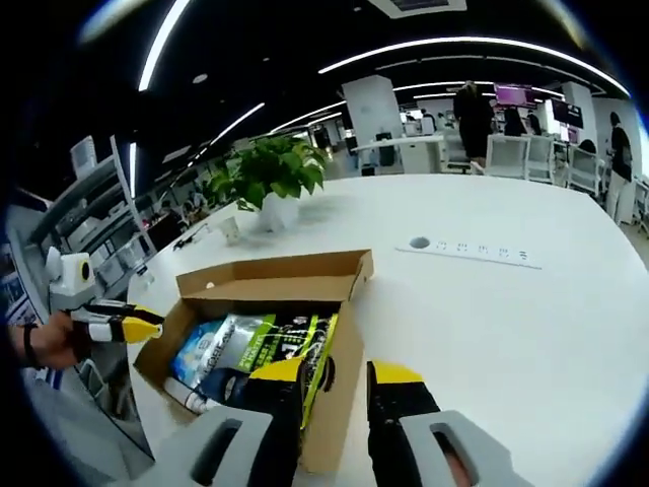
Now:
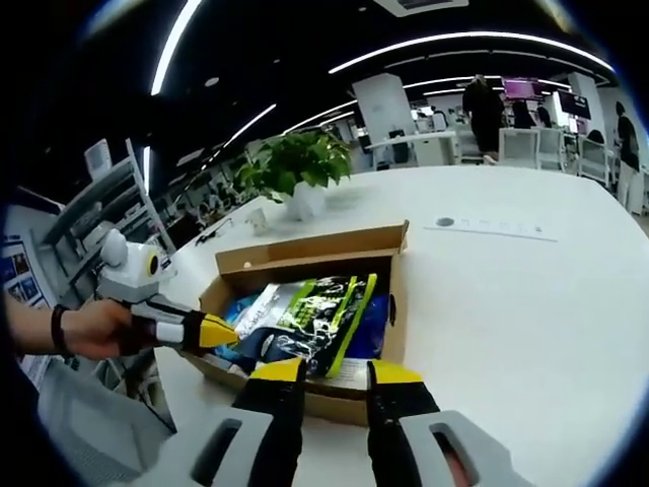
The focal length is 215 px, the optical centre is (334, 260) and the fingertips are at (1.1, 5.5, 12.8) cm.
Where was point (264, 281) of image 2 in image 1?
[224, 308]
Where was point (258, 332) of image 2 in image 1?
[219, 372]
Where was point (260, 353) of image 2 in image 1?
[224, 396]
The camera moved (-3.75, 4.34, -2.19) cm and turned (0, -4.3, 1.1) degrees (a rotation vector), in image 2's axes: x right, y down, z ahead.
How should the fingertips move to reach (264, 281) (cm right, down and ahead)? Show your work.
Match in image 1: (224, 308)
Lens distortion: too large to triangulate
Depth ≈ 30.5 cm
Right of the camera ≈ -10.4 cm
Down from the camera ≈ 3.1 cm
From the fingertips = (right, down, depth) − fingertips = (-10.4, 3.1, 30.5) − (1.1, 5.5, 12.8) = (-11.5, -2.4, 17.7) cm
Between the fingers? no
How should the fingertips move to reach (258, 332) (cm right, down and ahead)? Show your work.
Match in image 1: (219, 372)
Lens distortion: too large to triangulate
Depth ≈ 21.2 cm
Right of the camera ≈ -8.2 cm
Down from the camera ≈ 7.7 cm
From the fingertips = (right, down, depth) − fingertips = (-8.2, 7.7, 21.2) − (1.1, 5.5, 12.8) = (-9.3, 2.2, 8.4) cm
Between the fingers? no
